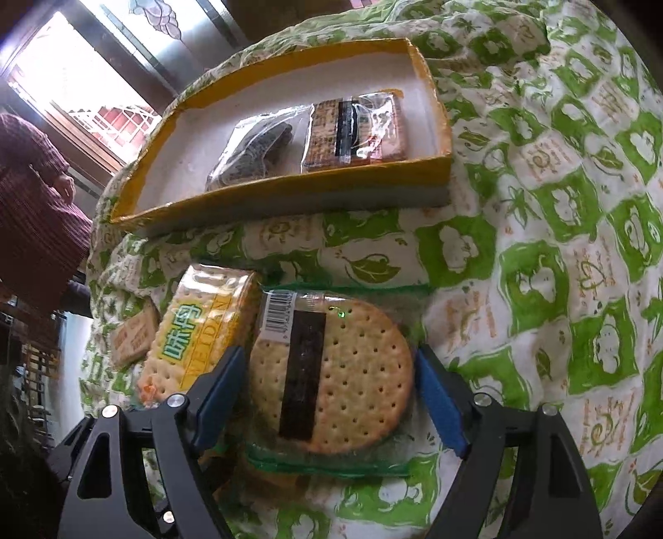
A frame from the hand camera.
### distance camera the spot at (x=419, y=201)
Options: 51.8 inches | 23.7 inches | 10.9 inches | 5.0 inches
5.0 inches

### what is distance of the spot at (x=335, y=91) to the camera
Options: 4.9 inches | 7.3 inches
7.3 inches

### Tell me the distance from the viewpoint to the spot at (x=214, y=435).
Options: 1.1 inches | 2.8 inches | 1.8 inches
2.8 inches

### What's the camera's distance to the spot at (x=199, y=360)?
Options: 1.9 inches | 0.9 inches | 4.0 inches
4.0 inches

### What's the distance between the spot at (x=393, y=423) and the spot at (x=199, y=360)?
Options: 6.7 inches | 3.5 inches
3.5 inches

### Give me the depth of the spot at (x=264, y=201).
Options: 1.6 inches | 0.8 inches | 2.9 inches | 5.3 inches
5.3 inches

### Estimate how far the spot at (x=356, y=202) lies from the spot at (x=335, y=91) in the physical scene.
Options: 11.2 inches | 1.3 inches | 5.5 inches | 2.7 inches
5.5 inches

### How far back from the lens is the spot at (x=356, y=202)?
Options: 5.2 inches | 10.3 inches
5.2 inches

